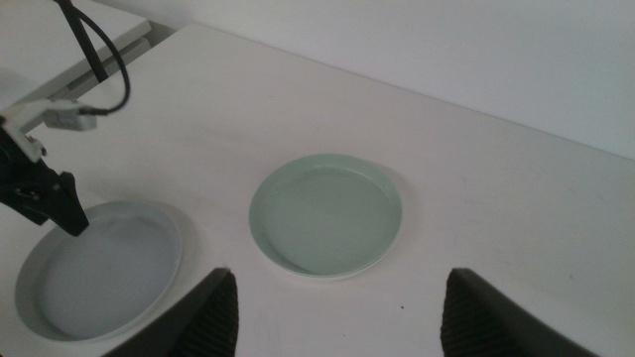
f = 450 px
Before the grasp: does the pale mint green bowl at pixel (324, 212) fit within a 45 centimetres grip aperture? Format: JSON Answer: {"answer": true}
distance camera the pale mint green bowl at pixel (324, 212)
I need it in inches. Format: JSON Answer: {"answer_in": 21.8}
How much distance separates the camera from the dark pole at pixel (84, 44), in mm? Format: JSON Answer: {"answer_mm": 754}
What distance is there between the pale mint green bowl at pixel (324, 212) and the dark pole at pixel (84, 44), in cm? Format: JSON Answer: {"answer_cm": 51.8}
